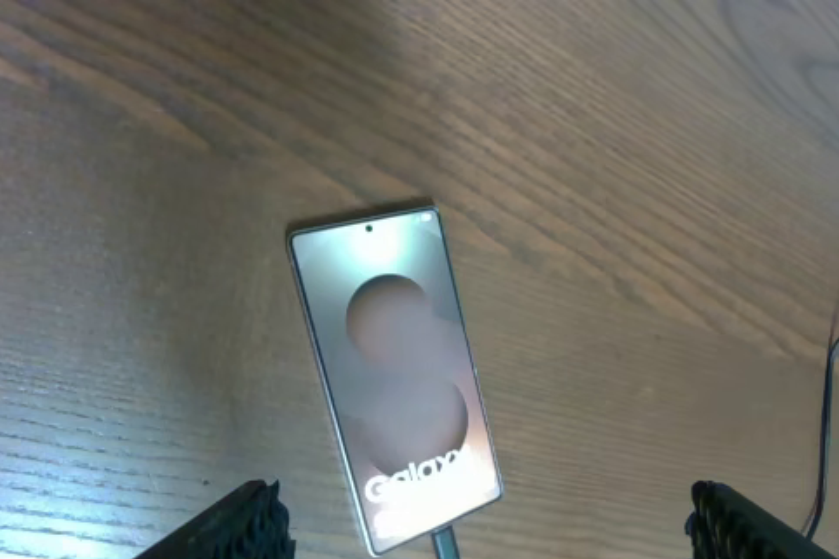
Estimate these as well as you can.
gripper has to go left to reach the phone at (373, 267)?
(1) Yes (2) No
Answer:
1
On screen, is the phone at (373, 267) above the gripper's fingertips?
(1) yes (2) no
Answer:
1
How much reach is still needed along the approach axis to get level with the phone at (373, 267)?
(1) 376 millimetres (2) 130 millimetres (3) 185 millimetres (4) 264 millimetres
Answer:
3
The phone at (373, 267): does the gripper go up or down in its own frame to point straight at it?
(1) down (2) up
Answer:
1
